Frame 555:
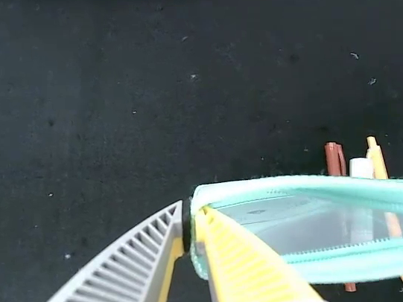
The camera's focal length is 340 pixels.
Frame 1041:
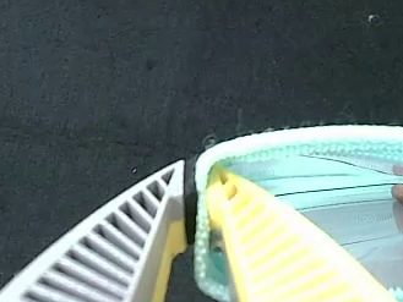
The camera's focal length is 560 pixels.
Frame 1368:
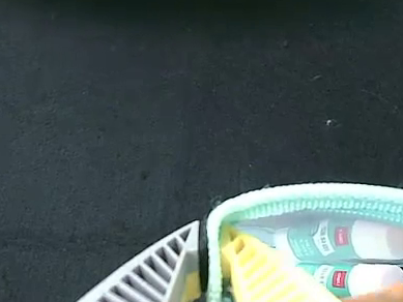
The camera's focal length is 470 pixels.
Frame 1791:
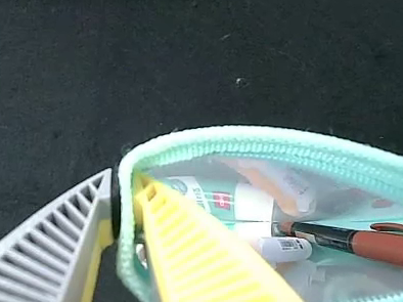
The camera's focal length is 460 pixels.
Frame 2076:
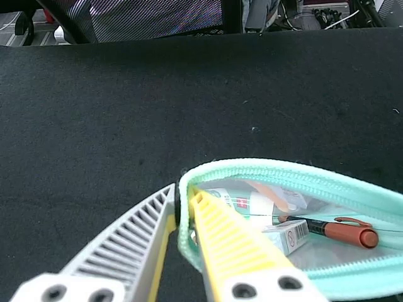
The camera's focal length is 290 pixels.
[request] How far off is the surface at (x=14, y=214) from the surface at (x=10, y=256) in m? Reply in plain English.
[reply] About 0.049 m apart.
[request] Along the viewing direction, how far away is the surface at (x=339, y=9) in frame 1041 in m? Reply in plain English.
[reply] Looks like 0.323 m.
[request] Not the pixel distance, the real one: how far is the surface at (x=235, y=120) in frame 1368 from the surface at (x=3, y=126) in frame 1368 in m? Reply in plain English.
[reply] Close to 0.160 m.
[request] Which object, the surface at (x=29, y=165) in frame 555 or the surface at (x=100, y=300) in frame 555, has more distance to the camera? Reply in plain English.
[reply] Probably the surface at (x=29, y=165) in frame 555.
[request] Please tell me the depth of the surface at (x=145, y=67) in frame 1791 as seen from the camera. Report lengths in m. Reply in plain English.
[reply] Depth: 0.373 m.
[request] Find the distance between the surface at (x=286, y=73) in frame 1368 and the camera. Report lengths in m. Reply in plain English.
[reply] Maybe 0.321 m.
